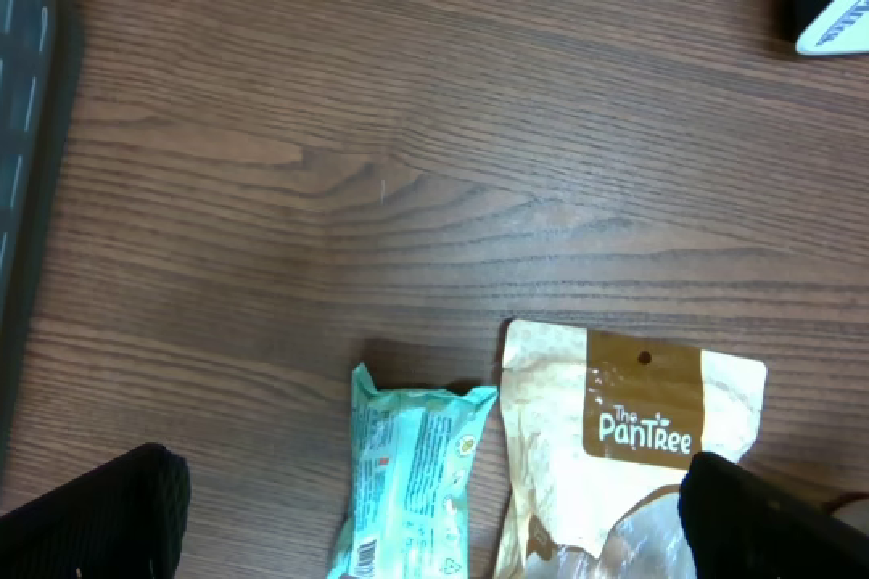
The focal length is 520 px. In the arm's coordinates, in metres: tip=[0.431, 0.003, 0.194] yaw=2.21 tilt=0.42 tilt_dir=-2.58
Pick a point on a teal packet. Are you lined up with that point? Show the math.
Teal packet: at (415, 427)
Where the gripper would land: (416, 337)
Gap right in the picture ~ 0.000 m
Gap up in the picture ~ -0.042 m
Picture right, in the arm's axes = (cos(yaw), sin(yaw)) = (cos(2.21), sin(2.21)) = (-0.597, 0.803)
Picture up, in the arm's axes = (-sin(yaw), cos(yaw)) = (-0.803, -0.597)
Move = gap right * picture right + gap up * picture up = 0.000 * (-0.597, 0.803) + (-0.042) * (-0.803, -0.597) = (0.034, 0.025) m
Target = tip + move = (0.431, 0.003) + (0.034, 0.025) = (0.465, 0.028) m
Length of the move = sqrt(0.034**2 + 0.025**2) = 0.042 m
Lined up (within 0.02 m)? 0.042 >= 0.02, so no
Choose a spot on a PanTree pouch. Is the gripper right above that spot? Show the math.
PanTree pouch: at (618, 402)
Where the gripper would land: (416, 337)
Gap right in the picture ~ 0.107 m
Gap up in the picture ~ -0.031 m
Picture right, in the arm's axes = (cos(yaw), sin(yaw)) = (cos(2.21), sin(2.21)) = (-0.597, 0.803)
Picture up, in the arm's axes = (-sin(yaw), cos(yaw)) = (-0.803, -0.597)
Move = gap right * picture right + gap up * picture up = 0.107 * (-0.597, 0.803) + (-0.031) * (-0.803, -0.597) = (-0.039, 0.104) m
Target = tip + move = (0.431, 0.003) + (-0.039, 0.104) = (0.392, 0.107) m
Length of the move = sqrt((-0.039)**2 + 0.104**2) = 0.111 m
Lined up (within 0.02 m)? 0.111 >= 0.02, so no
